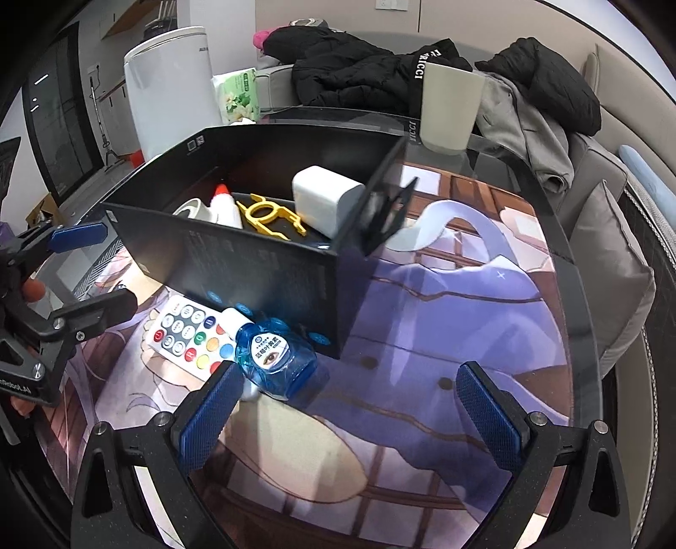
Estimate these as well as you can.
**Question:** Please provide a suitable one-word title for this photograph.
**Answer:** Clutter

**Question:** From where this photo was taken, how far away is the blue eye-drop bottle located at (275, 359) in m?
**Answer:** Depth: 0.104m.

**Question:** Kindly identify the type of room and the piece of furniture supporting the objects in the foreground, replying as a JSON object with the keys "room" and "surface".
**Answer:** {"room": "living room", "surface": "table"}

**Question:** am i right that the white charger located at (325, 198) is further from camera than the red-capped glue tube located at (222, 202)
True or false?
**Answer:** false

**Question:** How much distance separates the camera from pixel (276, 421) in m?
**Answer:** Approximately 0.109m.

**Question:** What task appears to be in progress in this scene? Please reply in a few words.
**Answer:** Sorting small items into a box

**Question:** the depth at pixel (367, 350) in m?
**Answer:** 0.133m, roughly.

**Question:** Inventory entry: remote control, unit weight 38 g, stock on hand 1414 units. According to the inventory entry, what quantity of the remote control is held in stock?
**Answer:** The stock on hand is 1414 units.

